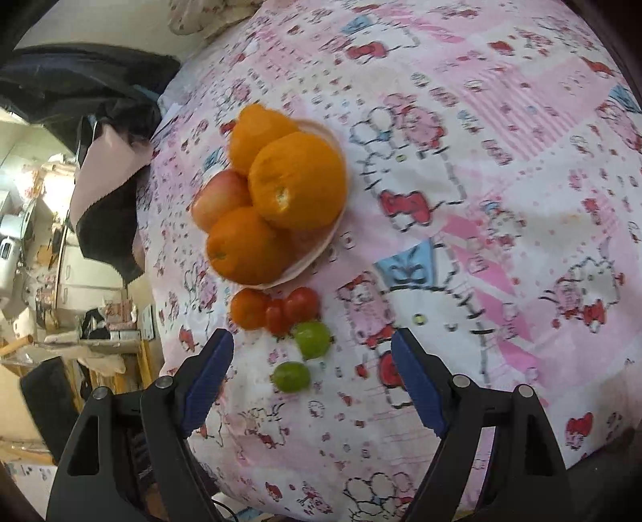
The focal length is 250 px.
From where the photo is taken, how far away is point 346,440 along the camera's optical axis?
0.180 metres

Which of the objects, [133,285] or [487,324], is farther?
[133,285]

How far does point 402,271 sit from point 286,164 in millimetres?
119

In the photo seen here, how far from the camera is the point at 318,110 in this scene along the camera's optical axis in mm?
260

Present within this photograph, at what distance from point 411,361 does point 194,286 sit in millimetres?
340

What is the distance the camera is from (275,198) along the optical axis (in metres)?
0.173

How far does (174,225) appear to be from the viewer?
0.406 meters

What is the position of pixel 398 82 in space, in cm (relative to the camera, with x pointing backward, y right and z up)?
(-19.4, 9.2, 19.3)

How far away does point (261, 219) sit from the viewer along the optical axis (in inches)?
7.94

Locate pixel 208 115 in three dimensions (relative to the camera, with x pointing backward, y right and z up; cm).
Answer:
(-41.3, -21.4, 31.6)

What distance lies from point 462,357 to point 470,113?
201 millimetres

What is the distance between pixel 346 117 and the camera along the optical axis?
23.6 cm

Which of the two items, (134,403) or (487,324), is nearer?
(134,403)

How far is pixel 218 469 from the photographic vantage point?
0.887 feet

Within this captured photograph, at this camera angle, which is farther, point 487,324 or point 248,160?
point 248,160

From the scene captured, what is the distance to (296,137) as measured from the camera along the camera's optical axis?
0.170m

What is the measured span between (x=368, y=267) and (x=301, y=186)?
89 millimetres
